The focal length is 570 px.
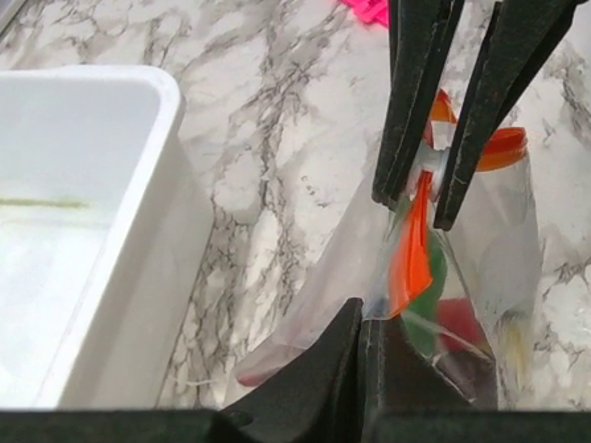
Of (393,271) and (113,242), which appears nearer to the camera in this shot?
(393,271)

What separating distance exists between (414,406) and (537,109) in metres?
0.50

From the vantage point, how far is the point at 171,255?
0.44 m

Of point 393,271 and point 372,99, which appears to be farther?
point 372,99

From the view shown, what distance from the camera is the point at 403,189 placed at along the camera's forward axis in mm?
149

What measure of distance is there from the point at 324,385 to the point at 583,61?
0.55 metres

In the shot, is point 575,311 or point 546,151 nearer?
point 575,311

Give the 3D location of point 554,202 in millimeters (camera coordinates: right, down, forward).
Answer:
(217, -16, 454)

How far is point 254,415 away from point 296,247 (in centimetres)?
42.0

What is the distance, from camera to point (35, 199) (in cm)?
59.3

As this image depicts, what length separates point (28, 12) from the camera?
2.539ft

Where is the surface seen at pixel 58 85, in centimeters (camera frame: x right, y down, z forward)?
(-17.1, -10.0, 45.9)

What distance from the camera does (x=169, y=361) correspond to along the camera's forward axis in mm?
470

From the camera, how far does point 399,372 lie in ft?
0.30

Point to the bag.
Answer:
[503, 240]

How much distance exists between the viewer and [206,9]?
0.70 m

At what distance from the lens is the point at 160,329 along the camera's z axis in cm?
44.4

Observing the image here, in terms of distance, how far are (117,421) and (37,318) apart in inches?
20.93
